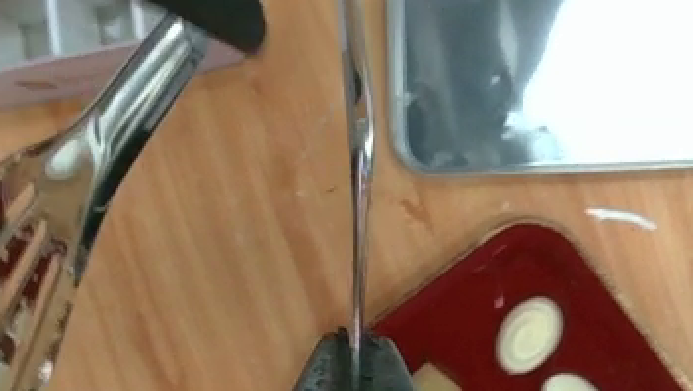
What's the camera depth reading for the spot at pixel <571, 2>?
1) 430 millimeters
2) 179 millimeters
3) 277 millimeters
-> 1
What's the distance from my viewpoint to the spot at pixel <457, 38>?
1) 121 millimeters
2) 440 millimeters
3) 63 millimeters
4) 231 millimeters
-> 2
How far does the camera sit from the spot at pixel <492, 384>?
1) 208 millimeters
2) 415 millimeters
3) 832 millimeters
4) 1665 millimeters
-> 2
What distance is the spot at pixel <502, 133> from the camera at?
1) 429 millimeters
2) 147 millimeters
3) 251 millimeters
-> 1
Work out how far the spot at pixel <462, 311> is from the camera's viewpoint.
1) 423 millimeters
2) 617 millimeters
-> 1
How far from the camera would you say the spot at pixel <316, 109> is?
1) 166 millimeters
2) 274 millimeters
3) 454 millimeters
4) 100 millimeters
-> 3
